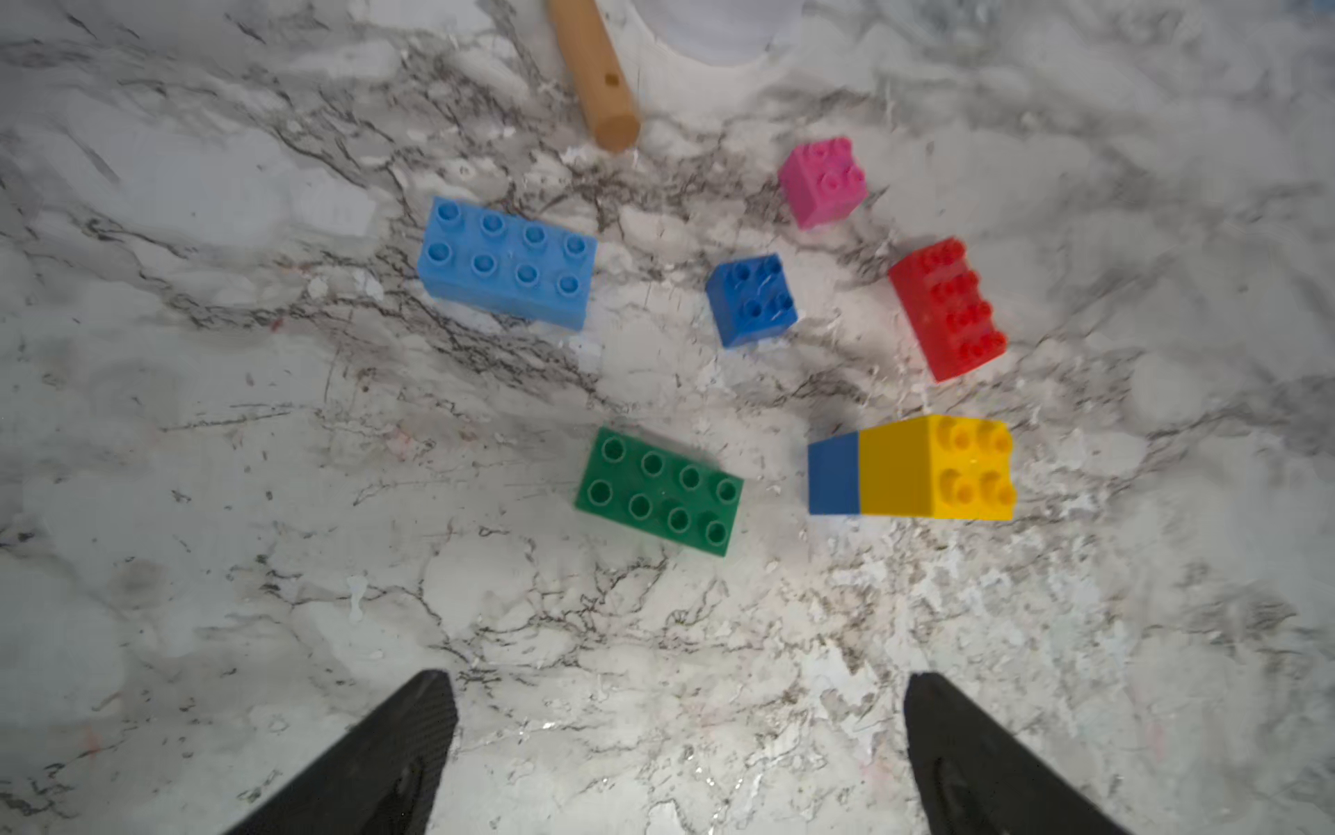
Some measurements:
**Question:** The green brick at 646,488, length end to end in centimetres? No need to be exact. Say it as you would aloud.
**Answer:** six centimetres

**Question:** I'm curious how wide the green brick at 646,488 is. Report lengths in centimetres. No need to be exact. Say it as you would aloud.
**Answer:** three centimetres

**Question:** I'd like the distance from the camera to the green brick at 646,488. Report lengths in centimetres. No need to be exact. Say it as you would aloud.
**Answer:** nineteen centimetres

